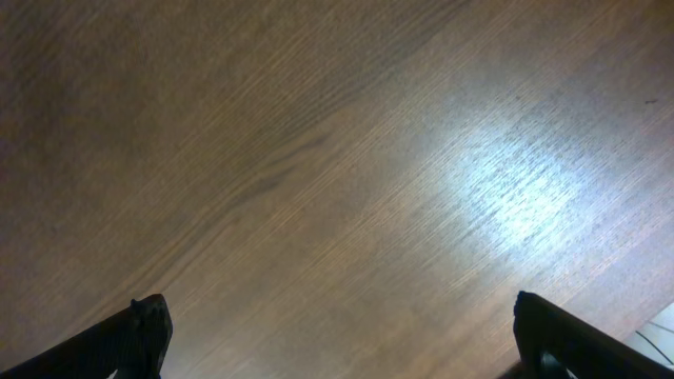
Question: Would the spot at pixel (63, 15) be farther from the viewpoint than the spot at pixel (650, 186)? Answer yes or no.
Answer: No.

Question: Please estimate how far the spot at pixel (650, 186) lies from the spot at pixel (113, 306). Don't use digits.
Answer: Four hundred ninety-eight millimetres.

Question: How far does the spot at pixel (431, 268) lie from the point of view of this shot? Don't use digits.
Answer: Three hundred fifteen millimetres.

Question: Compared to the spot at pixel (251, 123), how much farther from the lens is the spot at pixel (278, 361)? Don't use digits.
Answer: Fifty-eight millimetres.

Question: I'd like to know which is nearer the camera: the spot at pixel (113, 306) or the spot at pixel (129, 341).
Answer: The spot at pixel (129, 341).

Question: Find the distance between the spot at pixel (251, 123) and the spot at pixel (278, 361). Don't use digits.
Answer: Two hundred twenty-two millimetres.

